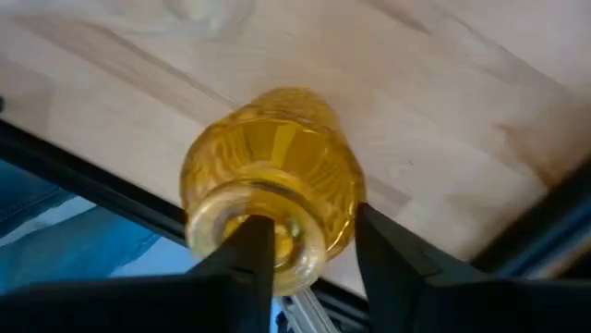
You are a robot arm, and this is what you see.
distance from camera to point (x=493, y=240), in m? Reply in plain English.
From the lens, point (x=493, y=240) is about 0.206 m away.
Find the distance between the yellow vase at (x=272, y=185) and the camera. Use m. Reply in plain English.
The yellow vase at (x=272, y=185) appears at a camera distance of 0.097 m.
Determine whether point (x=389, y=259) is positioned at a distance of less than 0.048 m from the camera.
No
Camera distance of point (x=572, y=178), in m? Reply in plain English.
Point (x=572, y=178) has a depth from the camera of 0.179 m.
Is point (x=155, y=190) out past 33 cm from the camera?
No
